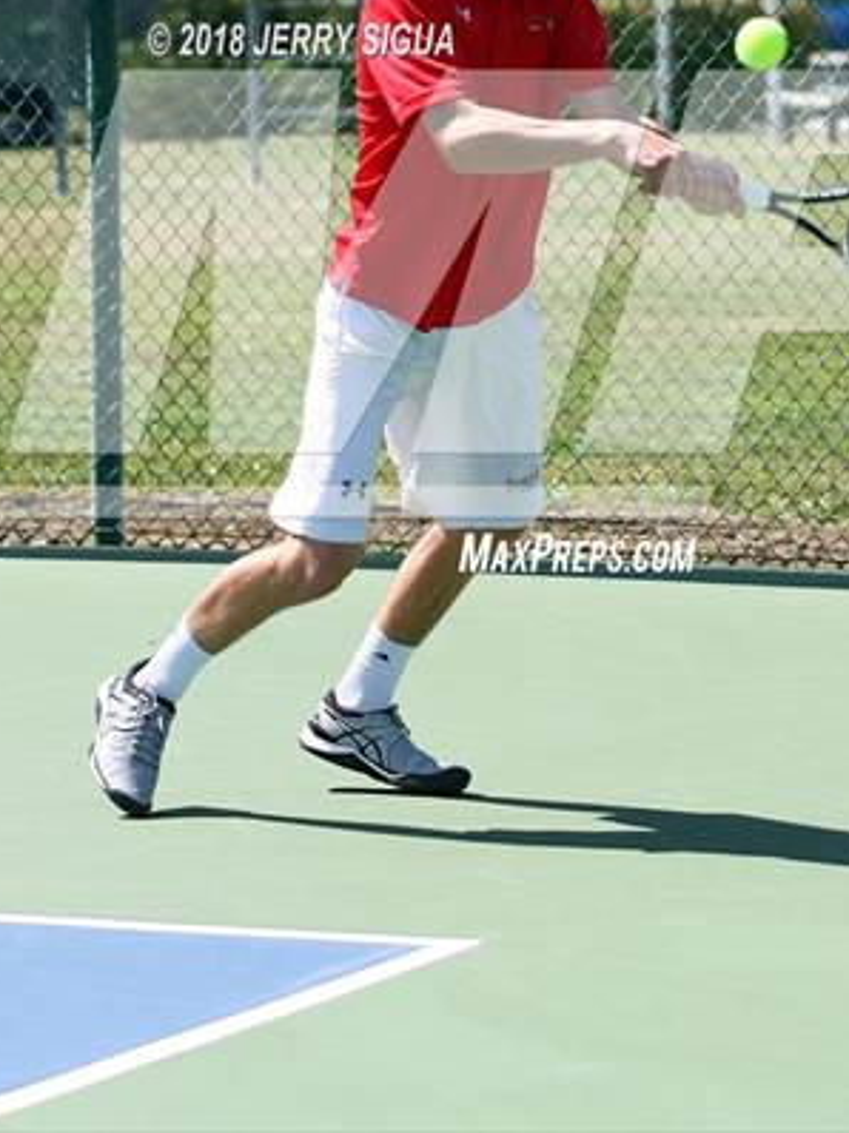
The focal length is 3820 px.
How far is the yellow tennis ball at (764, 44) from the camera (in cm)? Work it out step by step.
Endpoints: (761, 15), (761, 73)
Actual size ≈ 13.5 cm
Size in pixels = 73 − 15 = 58 px
Distance = focal length × actual size / size in pixels = 3820 × 13.5 / 58 = 889.1 cm
